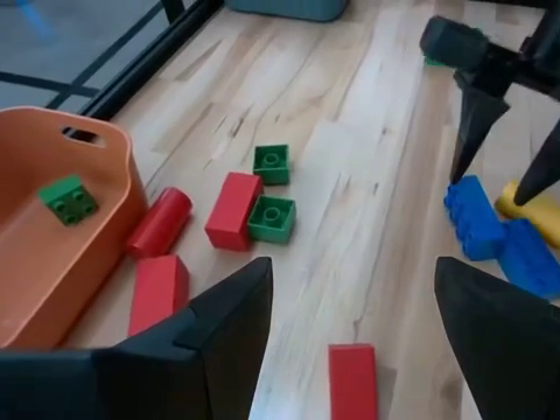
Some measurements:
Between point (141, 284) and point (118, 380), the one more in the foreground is point (118, 380).
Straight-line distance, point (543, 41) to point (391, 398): 24.4 cm.
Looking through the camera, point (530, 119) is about 38.2 cm away.
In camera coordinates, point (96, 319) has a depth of 29.7 cm.
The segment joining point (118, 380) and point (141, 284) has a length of 25.4 cm.
